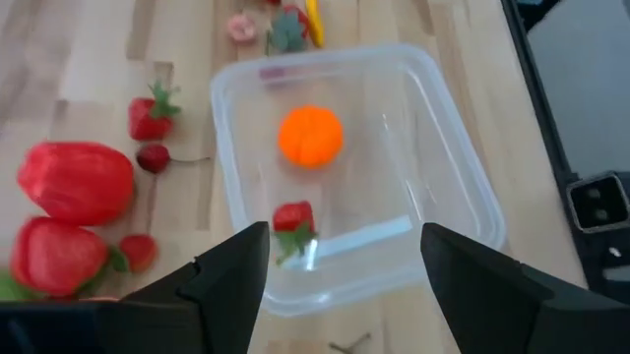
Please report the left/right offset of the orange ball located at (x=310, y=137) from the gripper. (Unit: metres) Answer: left by 0.016
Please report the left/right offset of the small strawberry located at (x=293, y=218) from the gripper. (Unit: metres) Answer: left by 0.028
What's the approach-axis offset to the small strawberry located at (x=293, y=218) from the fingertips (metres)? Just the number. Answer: 0.107
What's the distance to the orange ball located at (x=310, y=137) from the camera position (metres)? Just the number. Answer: 0.239
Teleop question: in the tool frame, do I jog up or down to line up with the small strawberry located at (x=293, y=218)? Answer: down
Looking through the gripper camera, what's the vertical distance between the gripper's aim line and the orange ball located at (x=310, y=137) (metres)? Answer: up by 0.004
